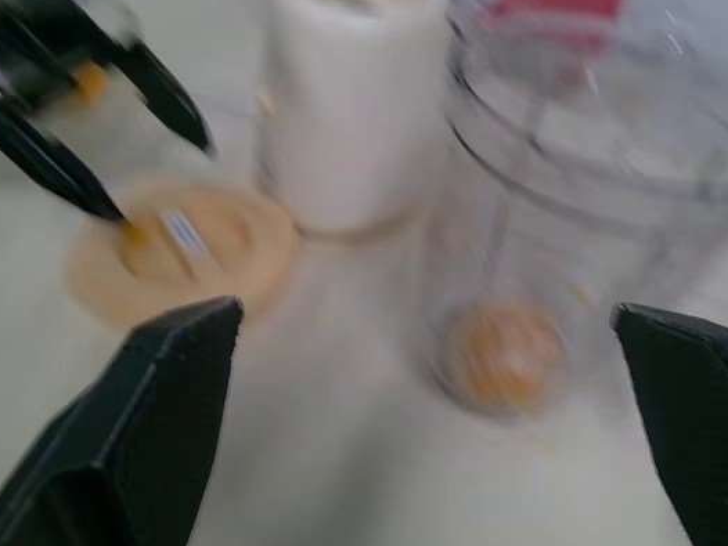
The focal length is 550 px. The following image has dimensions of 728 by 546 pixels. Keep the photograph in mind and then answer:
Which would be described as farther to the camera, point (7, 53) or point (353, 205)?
point (353, 205)

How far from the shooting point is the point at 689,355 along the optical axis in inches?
3.01

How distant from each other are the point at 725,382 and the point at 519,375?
192 millimetres

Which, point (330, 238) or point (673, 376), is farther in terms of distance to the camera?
point (330, 238)

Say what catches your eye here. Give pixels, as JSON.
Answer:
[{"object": "table", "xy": [349, 514]}, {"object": "jar", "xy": [586, 226]}]

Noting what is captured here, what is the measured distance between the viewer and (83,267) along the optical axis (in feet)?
1.045

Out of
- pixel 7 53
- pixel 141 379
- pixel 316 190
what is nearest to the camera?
pixel 141 379

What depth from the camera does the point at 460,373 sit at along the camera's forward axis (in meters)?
0.272

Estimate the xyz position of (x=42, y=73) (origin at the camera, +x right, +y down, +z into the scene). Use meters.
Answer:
(-0.155, -0.096, 0.266)

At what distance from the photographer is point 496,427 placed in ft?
0.958

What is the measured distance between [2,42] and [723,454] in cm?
30.5

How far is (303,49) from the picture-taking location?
0.310m

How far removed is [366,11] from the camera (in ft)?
1.019

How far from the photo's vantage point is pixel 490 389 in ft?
0.881

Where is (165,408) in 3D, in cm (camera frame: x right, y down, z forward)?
(-2.5, 1.7, 6.8)

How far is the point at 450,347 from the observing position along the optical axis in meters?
0.272

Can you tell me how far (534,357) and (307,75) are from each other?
0.652ft
